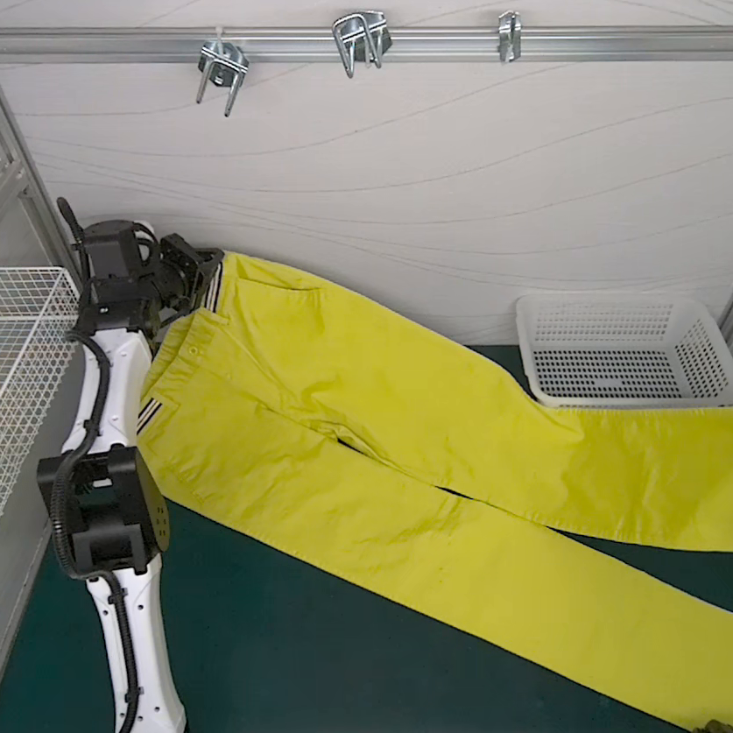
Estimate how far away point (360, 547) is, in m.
0.969
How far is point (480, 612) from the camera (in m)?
0.905
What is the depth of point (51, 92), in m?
0.881
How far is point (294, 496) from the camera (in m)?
1.028
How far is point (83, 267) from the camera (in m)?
0.767
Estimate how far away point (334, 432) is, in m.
1.080
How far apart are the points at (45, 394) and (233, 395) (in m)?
0.365
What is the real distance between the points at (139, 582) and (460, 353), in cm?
61.9
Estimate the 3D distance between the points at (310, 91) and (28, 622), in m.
0.842
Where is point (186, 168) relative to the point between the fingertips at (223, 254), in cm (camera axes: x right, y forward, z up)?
-6.6, 2.9, 13.9
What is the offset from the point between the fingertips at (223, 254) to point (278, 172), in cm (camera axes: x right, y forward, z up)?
7.7, 3.2, 13.4
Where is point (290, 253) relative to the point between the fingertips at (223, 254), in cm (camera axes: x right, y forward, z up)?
7.6, 15.4, 3.9
